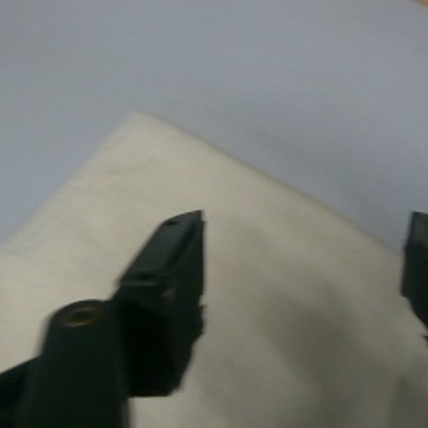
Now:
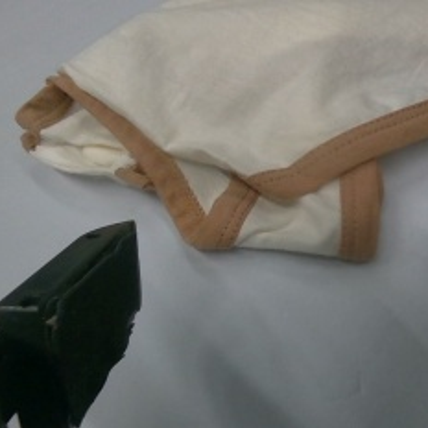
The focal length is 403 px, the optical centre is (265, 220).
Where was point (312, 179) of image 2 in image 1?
out of view
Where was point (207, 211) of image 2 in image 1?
out of view
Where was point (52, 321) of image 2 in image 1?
on the gripper
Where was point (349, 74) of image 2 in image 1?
out of view
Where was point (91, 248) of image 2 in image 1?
on the gripper
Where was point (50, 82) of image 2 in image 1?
out of view
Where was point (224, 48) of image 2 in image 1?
out of view
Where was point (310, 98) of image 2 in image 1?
out of view
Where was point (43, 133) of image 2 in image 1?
out of view
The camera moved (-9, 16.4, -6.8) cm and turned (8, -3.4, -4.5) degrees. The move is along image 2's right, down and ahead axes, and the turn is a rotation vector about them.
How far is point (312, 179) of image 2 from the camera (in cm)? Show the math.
Match in image 1: out of view, so can't triangulate
Estimated depth ≈ 13.1 cm
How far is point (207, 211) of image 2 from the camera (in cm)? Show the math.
Match in image 1: out of view, so can't triangulate
Estimated depth ≈ 14.2 cm
